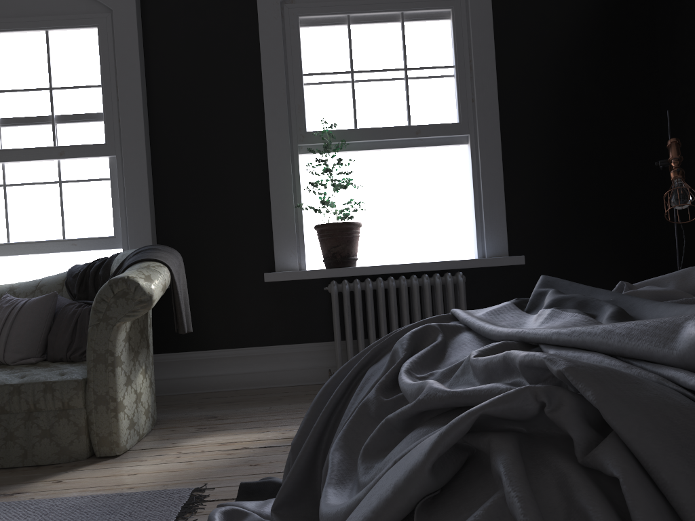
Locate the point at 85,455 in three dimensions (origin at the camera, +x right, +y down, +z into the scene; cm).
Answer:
(-136, 95, 313)

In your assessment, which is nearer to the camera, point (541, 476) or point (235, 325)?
point (541, 476)

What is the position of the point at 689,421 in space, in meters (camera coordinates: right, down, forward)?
(0.45, 0.20, 0.79)

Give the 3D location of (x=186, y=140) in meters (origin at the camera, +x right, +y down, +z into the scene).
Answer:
(-1.28, -1.05, 4.80)

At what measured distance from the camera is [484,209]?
15.6 feet

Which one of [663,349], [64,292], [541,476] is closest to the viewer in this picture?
[541,476]

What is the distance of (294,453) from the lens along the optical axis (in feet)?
6.99

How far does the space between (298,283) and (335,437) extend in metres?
2.97

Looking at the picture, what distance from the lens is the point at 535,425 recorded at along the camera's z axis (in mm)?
920

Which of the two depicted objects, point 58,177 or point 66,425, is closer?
point 66,425

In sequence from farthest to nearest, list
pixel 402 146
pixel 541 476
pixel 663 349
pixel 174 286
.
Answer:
pixel 402 146 > pixel 174 286 > pixel 663 349 > pixel 541 476

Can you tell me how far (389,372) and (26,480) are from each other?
86.2 inches

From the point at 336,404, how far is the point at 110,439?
163cm

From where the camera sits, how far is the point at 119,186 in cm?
467

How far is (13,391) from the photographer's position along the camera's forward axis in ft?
10.2

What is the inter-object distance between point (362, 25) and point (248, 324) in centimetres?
254

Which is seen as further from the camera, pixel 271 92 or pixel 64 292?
pixel 271 92

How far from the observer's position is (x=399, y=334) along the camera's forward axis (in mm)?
2147

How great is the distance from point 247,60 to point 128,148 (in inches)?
46.0

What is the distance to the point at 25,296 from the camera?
410cm

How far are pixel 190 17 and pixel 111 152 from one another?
126 cm

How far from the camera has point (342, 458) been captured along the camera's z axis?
1399 mm

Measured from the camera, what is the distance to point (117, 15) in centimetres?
464
